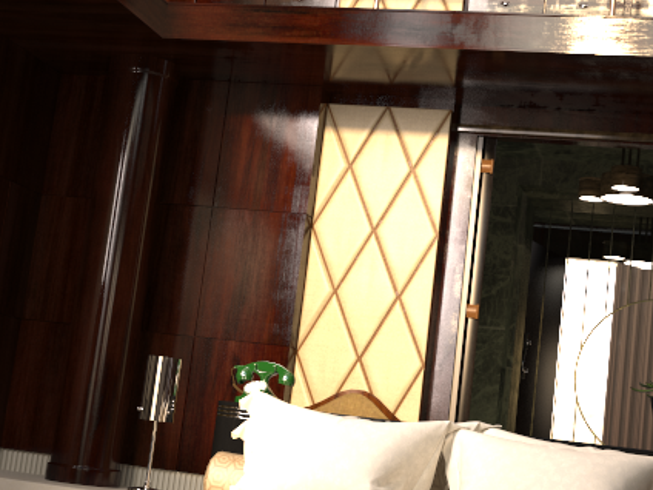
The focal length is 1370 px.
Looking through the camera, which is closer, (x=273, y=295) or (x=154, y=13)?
(x=154, y=13)

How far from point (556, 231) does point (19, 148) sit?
127 inches

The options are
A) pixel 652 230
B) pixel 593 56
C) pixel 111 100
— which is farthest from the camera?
pixel 652 230

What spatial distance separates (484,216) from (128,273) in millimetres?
1646

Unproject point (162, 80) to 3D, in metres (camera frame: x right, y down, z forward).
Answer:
(-0.75, -0.75, 6.22)

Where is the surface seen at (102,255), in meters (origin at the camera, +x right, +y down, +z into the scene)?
(-0.99, 0.04, 6.07)

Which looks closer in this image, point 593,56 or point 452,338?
point 593,56

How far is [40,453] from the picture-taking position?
21.1ft

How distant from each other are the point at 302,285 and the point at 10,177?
1.44 m

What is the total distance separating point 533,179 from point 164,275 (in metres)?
2.41

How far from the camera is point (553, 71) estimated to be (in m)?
5.67

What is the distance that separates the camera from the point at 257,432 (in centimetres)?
325

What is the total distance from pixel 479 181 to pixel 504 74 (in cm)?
68

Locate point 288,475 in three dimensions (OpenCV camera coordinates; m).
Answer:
(-0.09, 0.52, 3.11)

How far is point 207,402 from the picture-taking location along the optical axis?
623 centimetres

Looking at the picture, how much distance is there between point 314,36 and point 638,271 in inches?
117

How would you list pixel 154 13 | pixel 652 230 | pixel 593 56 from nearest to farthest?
pixel 593 56, pixel 154 13, pixel 652 230

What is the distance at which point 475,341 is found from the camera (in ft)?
20.4

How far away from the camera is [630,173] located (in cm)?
660

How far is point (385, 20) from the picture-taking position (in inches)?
221

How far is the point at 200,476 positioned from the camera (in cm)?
619

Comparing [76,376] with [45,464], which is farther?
[45,464]

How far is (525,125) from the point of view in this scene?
629cm
